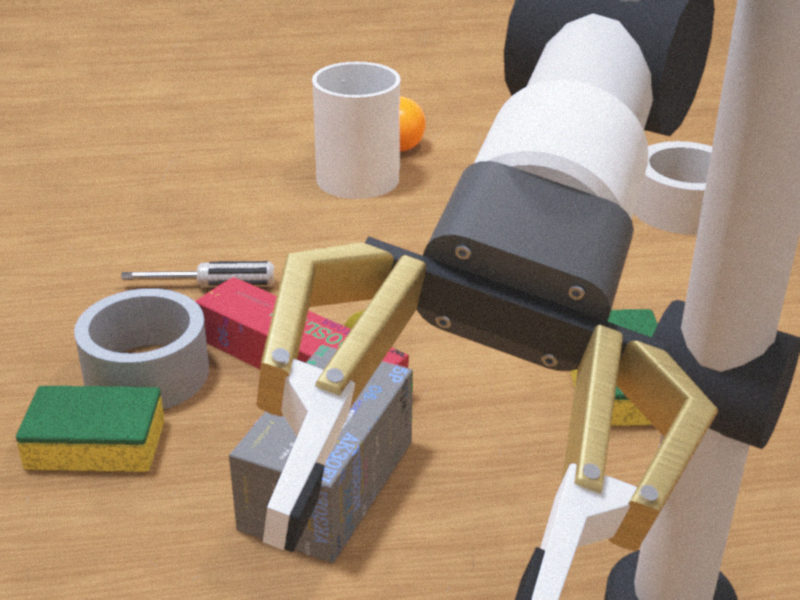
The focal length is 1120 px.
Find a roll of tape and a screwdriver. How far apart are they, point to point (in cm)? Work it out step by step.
Roll of tape: pixel (139, 329), depth ≈ 89.5 cm
Screwdriver: pixel (216, 274), depth ≈ 96.1 cm
Difference across the image ≈ 6.8 cm
Depth difference = 96.1 − 89.5 = 6.6 cm
Distance = √(difference across the image² + depth difference²) = √(6.8² + 6.6²) = 9.5 cm
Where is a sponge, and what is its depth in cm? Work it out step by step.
Location: (91, 428)
Edges: (19, 427), (161, 429)
Span in pixels = √((161 − 19)² + (429 − 427)²) = 142 px
Actual span ≈ 9.6 cm
Depth = focal length × actual span ÷ span in pixels = 1120 × 9.6 ÷ 142 = 75.7 cm
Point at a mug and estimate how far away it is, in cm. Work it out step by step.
Location: (357, 129)
Edges: (356, 62), (356, 198)
Span in pixels = 198 − 62 = 136 px
Actual span ≈ 13.8 cm
Depth = focal length × actual span ÷ span in pixels = 1120 × 13.8 ÷ 136 = 113.6 cm
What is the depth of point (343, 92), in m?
1.13
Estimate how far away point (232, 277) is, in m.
0.92
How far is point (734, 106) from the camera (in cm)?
46.5
